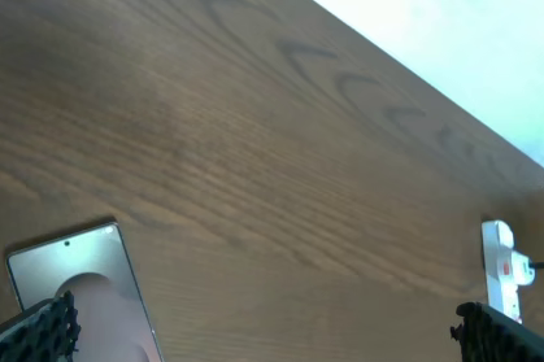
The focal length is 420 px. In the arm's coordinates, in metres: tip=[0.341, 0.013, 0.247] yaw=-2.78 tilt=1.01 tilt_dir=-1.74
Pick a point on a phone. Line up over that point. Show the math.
Phone: pixel (77, 262)
Where the gripper would land: (36, 328)
Offset right in the image ≈ 0.019 m
Offset up in the image ≈ 0.046 m
Image right, in the arm's axes = (cos(yaw), sin(yaw)) = (cos(-2.78), sin(-2.78)) = (-0.935, -0.354)
Image up, in the arm's axes = (-sin(yaw), cos(yaw)) = (0.354, -0.935)
Move = offset right × image right + offset up × image up = 0.019 × (-0.935, -0.354) + 0.046 × (0.354, -0.935) = (-0.001, -0.050) m
Target = tip + move = (0.341, 0.013) + (-0.001, -0.050) = (0.340, -0.037) m
Distance to move = √((-0.001)² + (-0.050)²) = 0.050 m
Lined up to begin with (within 0.02 m)? 0.050 ≥ 0.02, so no
